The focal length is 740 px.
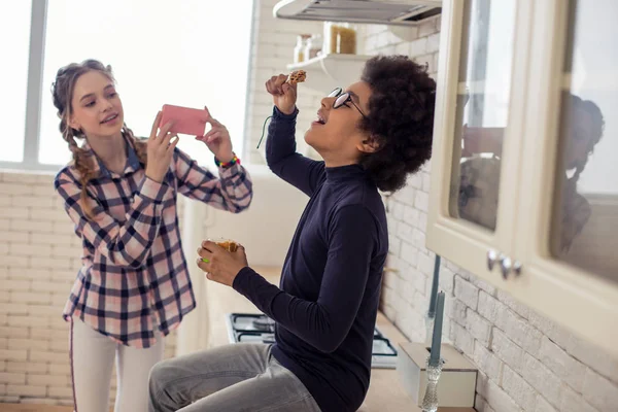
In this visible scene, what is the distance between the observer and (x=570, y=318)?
3.30 ft

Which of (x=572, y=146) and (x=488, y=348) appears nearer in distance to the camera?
(x=572, y=146)

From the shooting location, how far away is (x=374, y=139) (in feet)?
6.17

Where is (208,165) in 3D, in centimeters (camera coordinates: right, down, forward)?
(-62, -25, 462)

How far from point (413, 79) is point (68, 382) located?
11.1ft

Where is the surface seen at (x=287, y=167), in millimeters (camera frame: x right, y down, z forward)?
(-63, -115, 2225)

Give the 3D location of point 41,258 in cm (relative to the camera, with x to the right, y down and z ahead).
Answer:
(-158, 31, 441)

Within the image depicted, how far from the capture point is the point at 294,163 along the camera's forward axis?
2.21 meters

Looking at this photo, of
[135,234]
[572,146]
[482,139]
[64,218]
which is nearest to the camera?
[572,146]

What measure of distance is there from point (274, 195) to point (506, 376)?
6.91ft

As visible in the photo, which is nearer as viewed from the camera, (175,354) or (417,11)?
(417,11)

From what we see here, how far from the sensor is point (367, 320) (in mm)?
1842

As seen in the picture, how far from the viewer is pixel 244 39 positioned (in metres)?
4.71

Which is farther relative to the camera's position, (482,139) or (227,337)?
(227,337)

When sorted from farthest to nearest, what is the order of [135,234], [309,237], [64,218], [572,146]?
[64,218]
[135,234]
[309,237]
[572,146]

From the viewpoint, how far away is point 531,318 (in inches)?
71.6

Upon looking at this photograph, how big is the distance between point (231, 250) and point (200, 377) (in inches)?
16.2

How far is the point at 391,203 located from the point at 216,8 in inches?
79.0

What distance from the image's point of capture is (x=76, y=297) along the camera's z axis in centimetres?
261

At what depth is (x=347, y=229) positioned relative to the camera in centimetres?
167

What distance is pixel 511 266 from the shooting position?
119 centimetres

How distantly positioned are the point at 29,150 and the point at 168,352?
1494 millimetres

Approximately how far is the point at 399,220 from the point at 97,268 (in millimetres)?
1291
